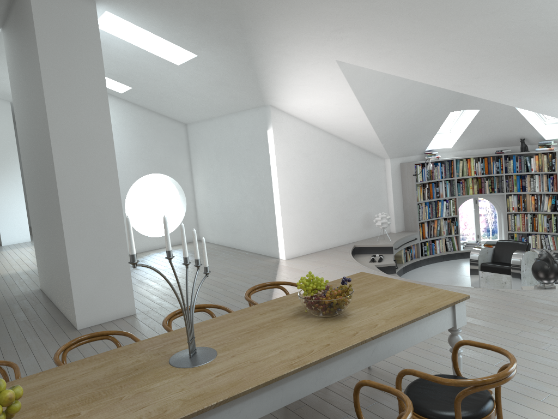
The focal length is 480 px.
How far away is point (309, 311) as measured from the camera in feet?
9.91

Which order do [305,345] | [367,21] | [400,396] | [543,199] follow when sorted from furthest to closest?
[543,199] > [367,21] > [305,345] > [400,396]

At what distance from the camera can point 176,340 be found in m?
2.94

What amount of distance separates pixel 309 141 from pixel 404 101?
1790 millimetres

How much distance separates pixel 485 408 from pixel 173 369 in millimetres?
1624

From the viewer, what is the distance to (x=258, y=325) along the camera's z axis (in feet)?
10.00

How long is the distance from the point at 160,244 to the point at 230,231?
1.77m

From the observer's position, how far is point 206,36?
5.95 metres

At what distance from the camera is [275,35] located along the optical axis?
18.0ft

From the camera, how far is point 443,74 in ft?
17.8

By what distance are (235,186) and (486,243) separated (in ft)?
17.1

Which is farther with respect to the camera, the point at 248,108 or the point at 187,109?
the point at 187,109

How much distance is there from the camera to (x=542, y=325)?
455 cm

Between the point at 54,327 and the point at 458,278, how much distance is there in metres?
6.46

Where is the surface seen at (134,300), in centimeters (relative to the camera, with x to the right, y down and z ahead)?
(-182, 133, 608)

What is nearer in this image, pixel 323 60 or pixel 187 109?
pixel 323 60

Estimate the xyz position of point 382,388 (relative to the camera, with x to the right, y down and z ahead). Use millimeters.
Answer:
(502, 933, 2337)

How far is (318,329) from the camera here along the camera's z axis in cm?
290

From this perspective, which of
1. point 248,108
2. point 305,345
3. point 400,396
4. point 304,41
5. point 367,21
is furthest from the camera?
point 248,108

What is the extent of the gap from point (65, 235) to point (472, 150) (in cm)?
785

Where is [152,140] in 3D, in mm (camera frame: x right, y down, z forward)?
(-2697, -1159, 10284)

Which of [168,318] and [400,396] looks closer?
[400,396]

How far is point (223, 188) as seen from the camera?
31.9ft
